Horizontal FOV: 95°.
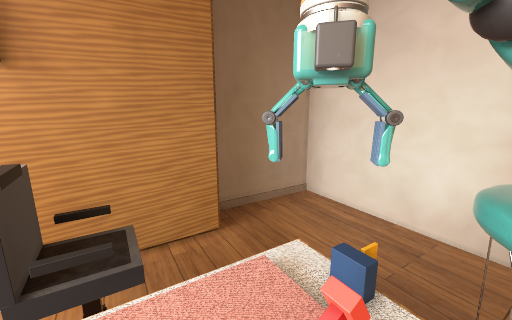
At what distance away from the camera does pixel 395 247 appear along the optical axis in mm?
2070

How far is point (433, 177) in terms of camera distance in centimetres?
215.6

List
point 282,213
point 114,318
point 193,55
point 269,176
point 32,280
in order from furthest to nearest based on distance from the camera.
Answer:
point 269,176, point 282,213, point 193,55, point 32,280, point 114,318

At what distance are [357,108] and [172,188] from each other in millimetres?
2174

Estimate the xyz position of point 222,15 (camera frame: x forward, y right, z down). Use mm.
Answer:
(2503, -353, -1525)

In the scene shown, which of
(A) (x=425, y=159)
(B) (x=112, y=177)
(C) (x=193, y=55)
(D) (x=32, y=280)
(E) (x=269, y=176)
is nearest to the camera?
(D) (x=32, y=280)

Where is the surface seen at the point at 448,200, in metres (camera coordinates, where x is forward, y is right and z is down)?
(2.078, 1.687, 0.355)

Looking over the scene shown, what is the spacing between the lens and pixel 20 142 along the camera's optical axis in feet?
4.866

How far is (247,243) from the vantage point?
214.0 cm

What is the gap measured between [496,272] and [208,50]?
110.33 inches

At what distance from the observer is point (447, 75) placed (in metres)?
1.989

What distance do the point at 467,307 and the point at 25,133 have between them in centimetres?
292.5

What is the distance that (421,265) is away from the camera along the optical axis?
71.96 inches

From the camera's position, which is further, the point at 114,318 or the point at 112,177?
the point at 112,177

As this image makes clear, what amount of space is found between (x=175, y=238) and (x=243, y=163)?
119.5 cm

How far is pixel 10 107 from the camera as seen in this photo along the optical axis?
143.4cm

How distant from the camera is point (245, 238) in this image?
2.225m

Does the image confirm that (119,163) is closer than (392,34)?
Yes

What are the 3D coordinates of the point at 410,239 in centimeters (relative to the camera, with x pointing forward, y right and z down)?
(219.8, 143.2, 73.7)

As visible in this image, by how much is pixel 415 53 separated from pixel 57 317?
3318 mm

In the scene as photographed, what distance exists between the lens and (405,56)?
2244 millimetres

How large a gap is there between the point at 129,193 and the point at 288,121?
2.119 meters

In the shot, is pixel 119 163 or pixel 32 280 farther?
pixel 119 163
